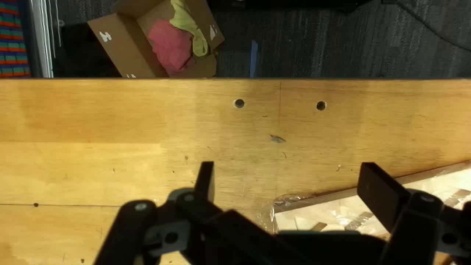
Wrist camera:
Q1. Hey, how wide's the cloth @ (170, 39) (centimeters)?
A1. 16.2

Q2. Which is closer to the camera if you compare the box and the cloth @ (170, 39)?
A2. box

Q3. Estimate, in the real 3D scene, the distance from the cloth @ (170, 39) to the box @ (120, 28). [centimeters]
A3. 19.9

